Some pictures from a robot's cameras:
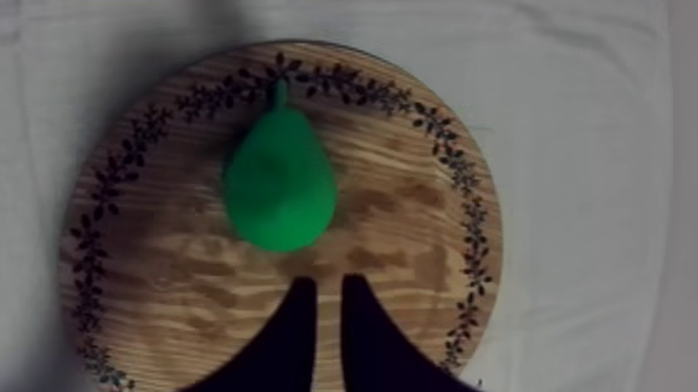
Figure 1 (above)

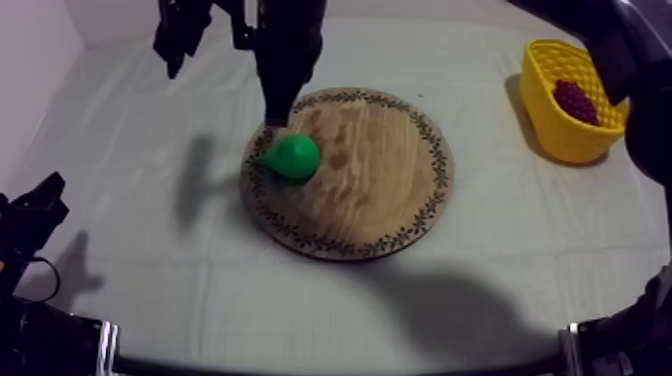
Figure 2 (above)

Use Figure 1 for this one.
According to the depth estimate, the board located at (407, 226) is 325mm from the camera.
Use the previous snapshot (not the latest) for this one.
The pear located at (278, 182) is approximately 59mm in width.
